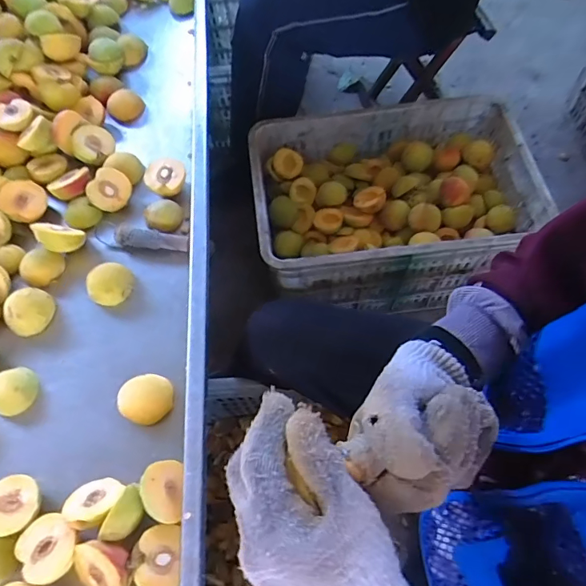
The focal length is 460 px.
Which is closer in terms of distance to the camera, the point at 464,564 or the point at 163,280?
the point at 464,564

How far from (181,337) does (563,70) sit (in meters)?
1.326

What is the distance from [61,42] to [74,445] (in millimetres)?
668

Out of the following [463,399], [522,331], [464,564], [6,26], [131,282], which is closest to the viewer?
[463,399]

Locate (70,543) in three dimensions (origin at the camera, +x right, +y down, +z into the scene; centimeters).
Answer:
(-23.8, 26.9, 49.0)

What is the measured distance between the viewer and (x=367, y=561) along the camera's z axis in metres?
0.237

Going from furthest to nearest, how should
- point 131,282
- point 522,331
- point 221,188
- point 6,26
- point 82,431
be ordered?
1. point 221,188
2. point 6,26
3. point 131,282
4. point 82,431
5. point 522,331

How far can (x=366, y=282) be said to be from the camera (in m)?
0.896

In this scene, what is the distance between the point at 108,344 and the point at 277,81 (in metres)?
0.728

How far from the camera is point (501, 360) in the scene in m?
0.360

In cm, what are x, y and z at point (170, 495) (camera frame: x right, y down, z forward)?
(-13.5, 22.2, 50.2)

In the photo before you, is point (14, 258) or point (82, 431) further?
point (14, 258)

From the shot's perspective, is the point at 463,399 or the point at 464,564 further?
the point at 464,564

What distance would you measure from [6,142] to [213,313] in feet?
1.728

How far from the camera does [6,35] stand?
2.620ft

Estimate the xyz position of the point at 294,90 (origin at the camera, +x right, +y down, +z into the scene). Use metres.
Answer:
(0.003, -0.483, 1.087)

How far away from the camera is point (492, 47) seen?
51.19 inches

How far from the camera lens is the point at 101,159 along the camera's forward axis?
0.741 metres

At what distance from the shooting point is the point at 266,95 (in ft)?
3.602

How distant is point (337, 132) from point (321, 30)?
0.637 feet

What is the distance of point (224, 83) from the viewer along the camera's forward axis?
1.081 m

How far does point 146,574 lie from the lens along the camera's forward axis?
18.27 inches

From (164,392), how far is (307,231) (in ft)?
1.602
